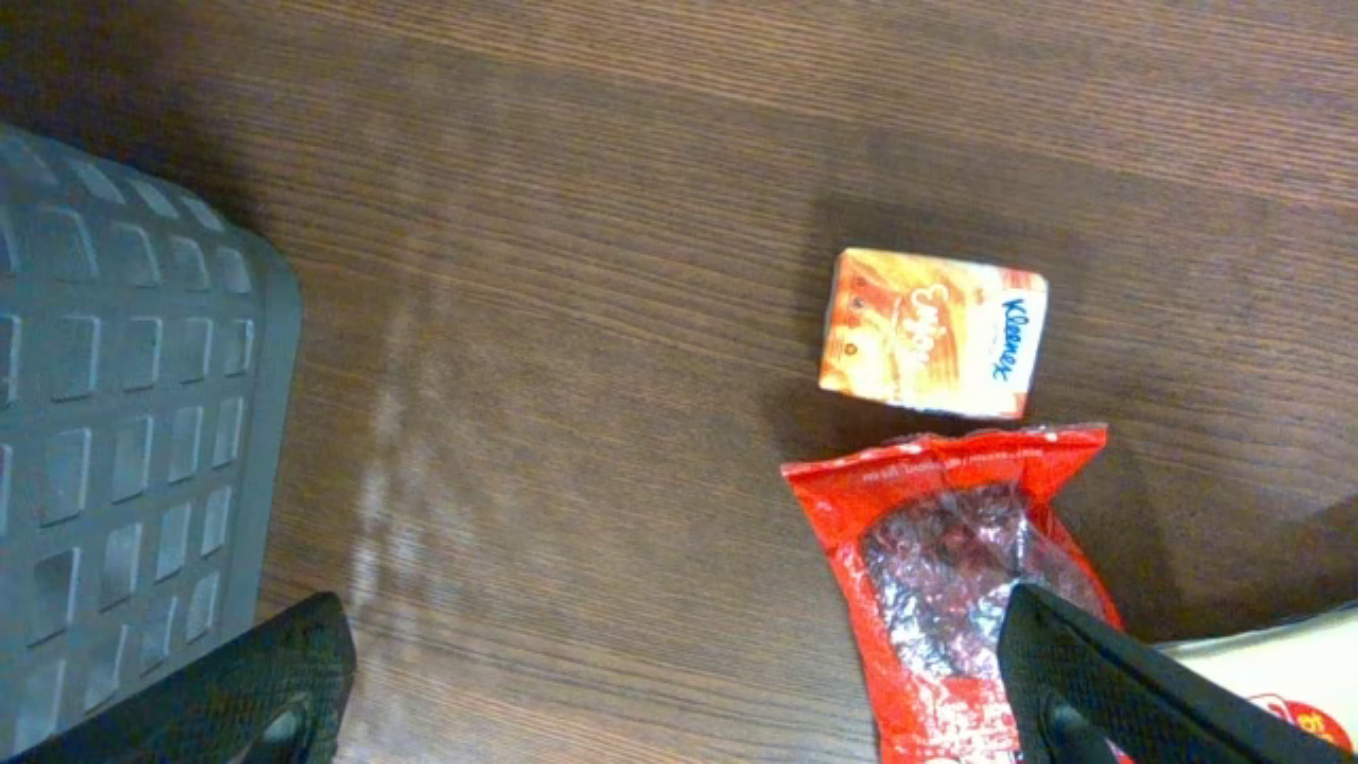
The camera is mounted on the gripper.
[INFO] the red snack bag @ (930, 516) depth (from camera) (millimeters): 248
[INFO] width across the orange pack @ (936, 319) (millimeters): 74
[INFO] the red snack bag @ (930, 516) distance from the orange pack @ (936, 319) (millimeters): 71
